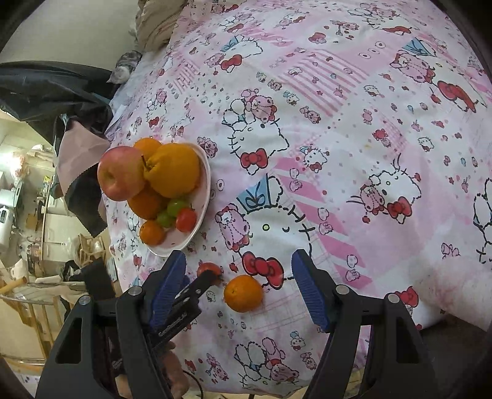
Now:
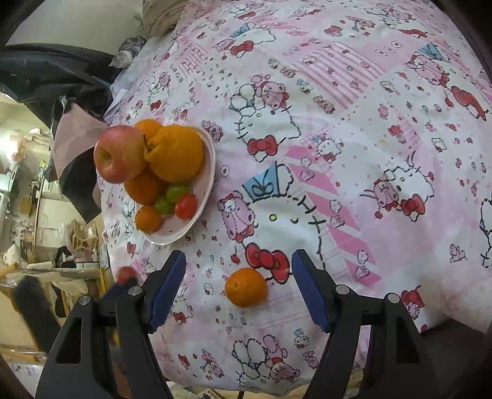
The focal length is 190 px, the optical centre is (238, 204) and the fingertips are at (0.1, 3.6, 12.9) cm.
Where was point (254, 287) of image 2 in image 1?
[251, 292]
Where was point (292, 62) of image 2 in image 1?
[278, 74]
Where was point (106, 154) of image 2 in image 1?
[109, 174]
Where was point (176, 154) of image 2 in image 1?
[174, 171]
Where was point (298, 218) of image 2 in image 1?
[289, 227]
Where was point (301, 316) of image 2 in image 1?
[297, 319]
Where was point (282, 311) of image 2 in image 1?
[278, 315]
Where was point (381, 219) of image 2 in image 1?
[368, 223]
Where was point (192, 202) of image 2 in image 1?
[192, 216]
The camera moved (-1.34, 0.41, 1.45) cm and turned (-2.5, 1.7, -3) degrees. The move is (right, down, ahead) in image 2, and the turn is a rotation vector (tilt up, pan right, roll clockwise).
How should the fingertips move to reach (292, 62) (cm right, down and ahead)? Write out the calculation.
Match in image 1: (278, 74)
Lens distortion: too large to triangulate
Estimated depth ≈ 20.1 cm
Right of the camera ≈ 7.5 cm
Down from the camera ≈ -19.6 cm
From the fingertips = (right, down, depth) − fingertips = (7.5, -19.6, 20.1) − (0.1, 3.6, 12.9) = (7.4, -23.2, 7.2) cm
Is that point where the fingertips would close? no
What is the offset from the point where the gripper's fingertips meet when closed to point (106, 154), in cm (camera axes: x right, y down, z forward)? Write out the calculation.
Match in image 1: (109, 174)
Lens distortion: too large to triangulate
Estimated depth ≈ 19.5 cm
Right of the camera ≈ -17.0 cm
Down from the camera ≈ -6.4 cm
From the fingertips = (right, down, depth) − fingertips = (-17.0, -6.4, 19.5) − (0.1, 3.6, 12.9) = (-17.1, -10.0, 6.6) cm
Is that point where the fingertips would close? no
